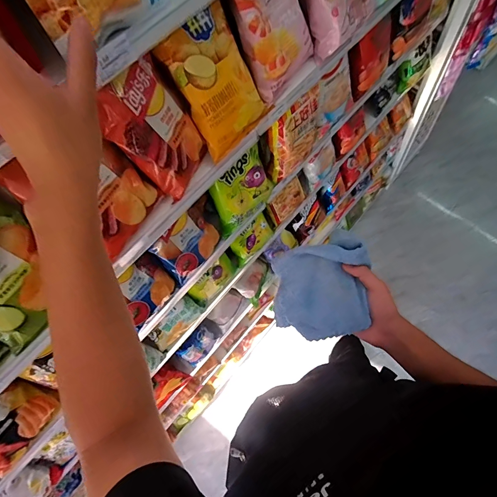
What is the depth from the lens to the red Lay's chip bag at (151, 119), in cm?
49.4
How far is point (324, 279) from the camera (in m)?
0.48
